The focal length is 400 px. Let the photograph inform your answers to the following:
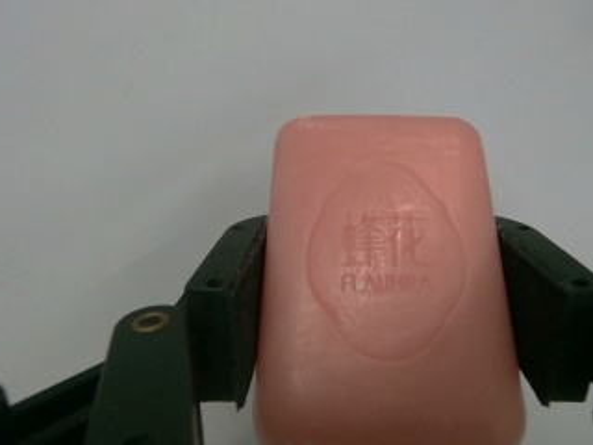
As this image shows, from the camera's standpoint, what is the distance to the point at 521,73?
0.609ft

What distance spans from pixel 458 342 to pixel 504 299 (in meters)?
0.015

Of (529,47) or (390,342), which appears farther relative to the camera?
(529,47)

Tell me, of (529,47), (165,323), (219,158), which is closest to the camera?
(165,323)

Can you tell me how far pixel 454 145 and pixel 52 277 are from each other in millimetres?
144

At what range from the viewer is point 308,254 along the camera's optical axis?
74 mm

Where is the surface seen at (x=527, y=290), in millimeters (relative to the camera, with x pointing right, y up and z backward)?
(43, -13, -71)

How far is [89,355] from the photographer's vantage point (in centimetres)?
13.9

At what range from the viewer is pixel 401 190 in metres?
0.076

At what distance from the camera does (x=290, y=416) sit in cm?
6.7

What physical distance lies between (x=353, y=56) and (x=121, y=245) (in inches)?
5.28

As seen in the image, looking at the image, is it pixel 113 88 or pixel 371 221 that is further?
pixel 113 88

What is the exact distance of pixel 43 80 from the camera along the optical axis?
193mm

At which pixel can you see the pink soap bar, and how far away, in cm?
[386,279], 7.1 cm

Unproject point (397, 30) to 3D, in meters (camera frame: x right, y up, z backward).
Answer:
(0.052, 0.098, -0.201)

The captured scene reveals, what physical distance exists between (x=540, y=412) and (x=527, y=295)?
0.248 ft

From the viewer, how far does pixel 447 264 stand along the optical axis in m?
0.071

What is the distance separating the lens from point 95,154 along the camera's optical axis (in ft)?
0.572
